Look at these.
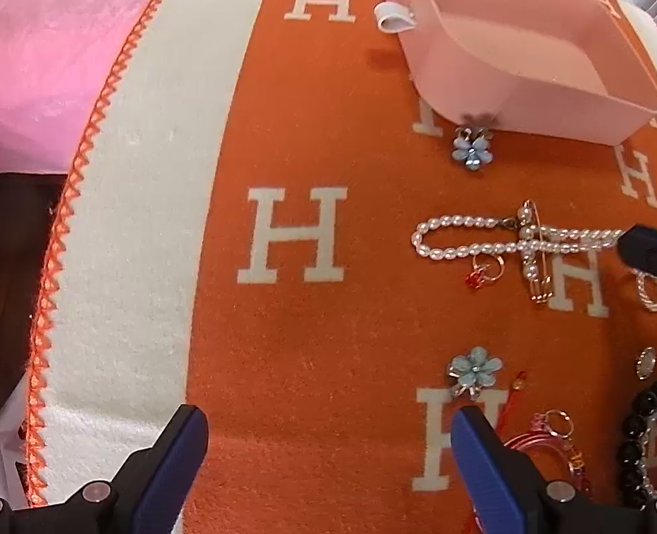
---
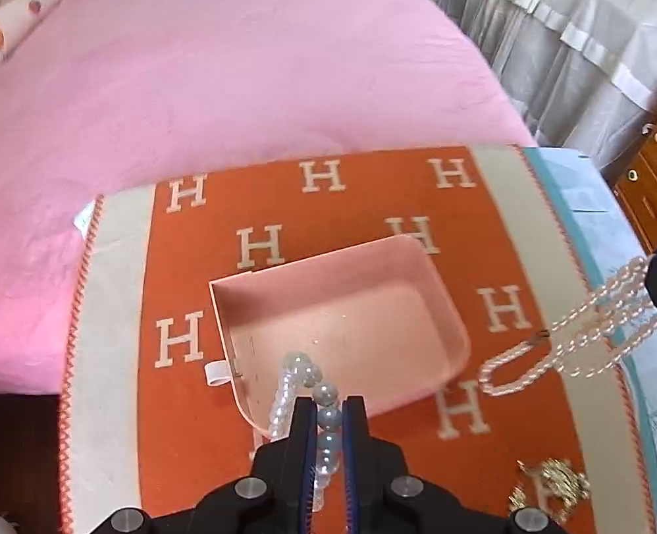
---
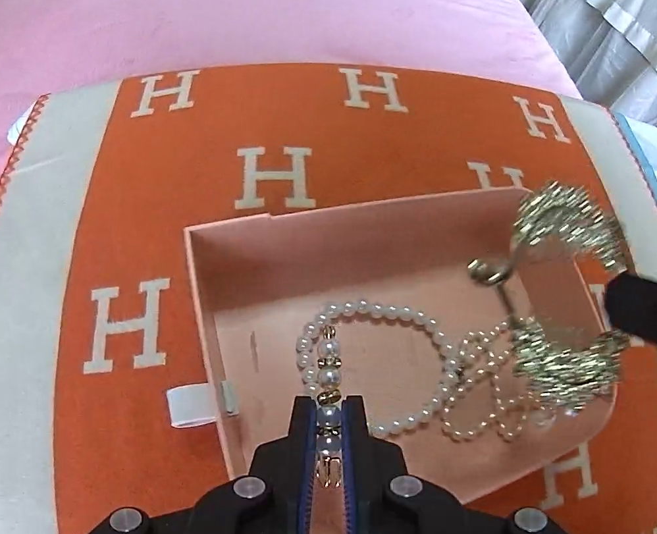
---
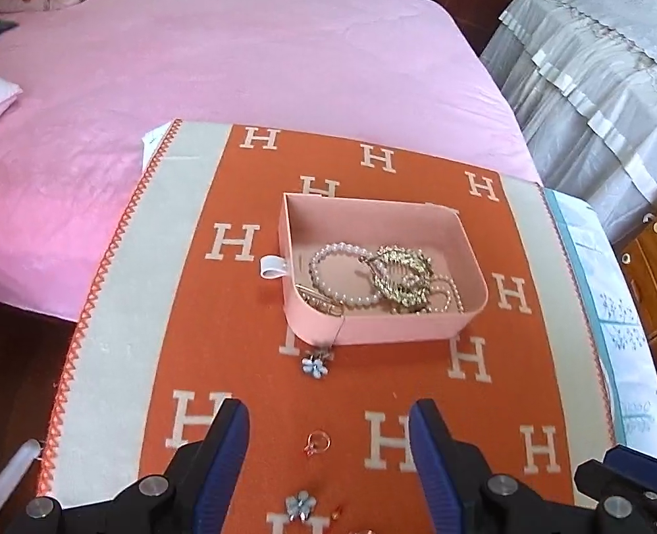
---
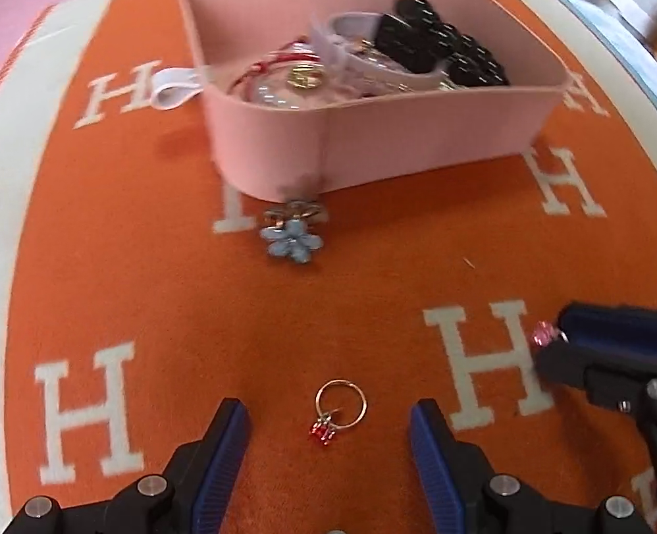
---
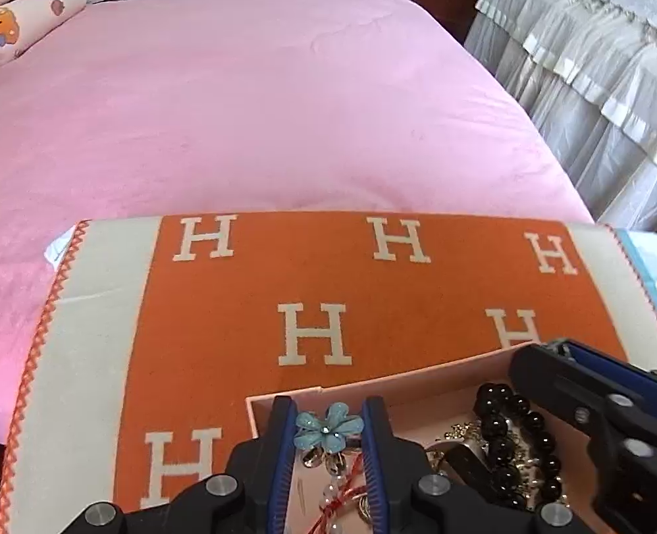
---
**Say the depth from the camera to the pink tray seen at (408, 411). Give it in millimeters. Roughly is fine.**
212 millimetres

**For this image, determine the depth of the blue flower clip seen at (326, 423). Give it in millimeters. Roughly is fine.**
118 millimetres

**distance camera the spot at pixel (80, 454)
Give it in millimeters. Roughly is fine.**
184 millimetres

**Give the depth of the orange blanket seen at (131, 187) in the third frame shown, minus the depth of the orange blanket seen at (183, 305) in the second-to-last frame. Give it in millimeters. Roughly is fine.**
80 millimetres

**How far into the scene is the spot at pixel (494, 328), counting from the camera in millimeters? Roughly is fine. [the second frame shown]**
347 millimetres

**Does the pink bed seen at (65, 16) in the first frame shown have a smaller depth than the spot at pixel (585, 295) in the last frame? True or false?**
False

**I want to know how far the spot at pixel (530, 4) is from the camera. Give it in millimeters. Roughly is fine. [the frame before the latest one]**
305 millimetres

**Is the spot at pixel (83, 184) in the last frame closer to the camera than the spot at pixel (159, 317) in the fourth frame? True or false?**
False

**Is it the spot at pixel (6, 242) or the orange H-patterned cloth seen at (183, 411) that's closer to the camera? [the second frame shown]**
The orange H-patterned cloth seen at (183, 411)

